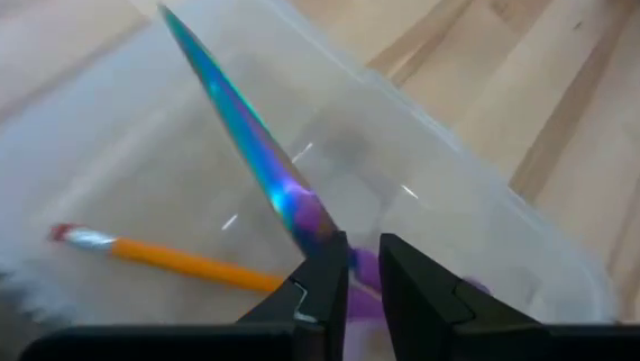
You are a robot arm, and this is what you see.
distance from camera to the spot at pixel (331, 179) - 175 millimetres
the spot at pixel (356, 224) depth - 171 millimetres
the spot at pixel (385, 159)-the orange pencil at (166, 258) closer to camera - The orange pencil at (166, 258)
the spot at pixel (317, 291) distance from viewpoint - 69 millimetres
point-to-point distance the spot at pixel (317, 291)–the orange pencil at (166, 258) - 97 millimetres
